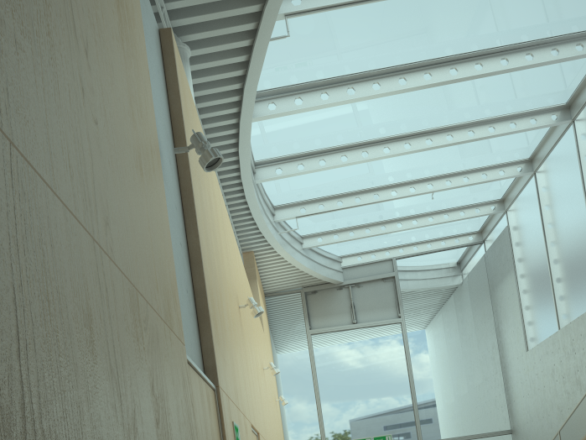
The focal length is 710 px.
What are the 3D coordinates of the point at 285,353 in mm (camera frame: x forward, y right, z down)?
(14733, -180, 2640)

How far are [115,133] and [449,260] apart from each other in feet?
44.7

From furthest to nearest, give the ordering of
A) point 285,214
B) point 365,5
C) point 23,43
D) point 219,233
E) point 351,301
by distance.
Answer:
1. point 351,301
2. point 285,214
3. point 365,5
4. point 219,233
5. point 23,43

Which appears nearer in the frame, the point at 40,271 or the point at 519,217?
the point at 40,271

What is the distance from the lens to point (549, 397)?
11746mm

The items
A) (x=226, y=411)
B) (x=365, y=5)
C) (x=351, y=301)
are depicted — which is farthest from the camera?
(x=351, y=301)

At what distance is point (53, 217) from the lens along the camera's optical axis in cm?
151

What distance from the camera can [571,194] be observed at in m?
10.8

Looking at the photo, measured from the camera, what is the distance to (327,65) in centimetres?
863

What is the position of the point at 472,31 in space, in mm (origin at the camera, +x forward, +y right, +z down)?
(8578, 1939, -1915)

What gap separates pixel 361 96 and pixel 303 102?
26.0 inches

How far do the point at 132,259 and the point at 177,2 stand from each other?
4535 mm

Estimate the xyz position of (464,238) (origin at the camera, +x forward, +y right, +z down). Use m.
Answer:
(15.52, 3.60, 0.35)

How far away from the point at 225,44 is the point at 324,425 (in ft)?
29.7

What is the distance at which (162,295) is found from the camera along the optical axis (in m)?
2.60

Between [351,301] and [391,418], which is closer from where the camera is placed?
[391,418]

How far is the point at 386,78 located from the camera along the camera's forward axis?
900 cm

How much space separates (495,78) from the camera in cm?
965

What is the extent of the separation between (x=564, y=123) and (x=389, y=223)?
3.98 meters

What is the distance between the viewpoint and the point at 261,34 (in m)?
6.90

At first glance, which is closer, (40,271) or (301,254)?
(40,271)

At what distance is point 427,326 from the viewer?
14862 millimetres

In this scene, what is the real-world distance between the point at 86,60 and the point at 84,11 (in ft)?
0.56
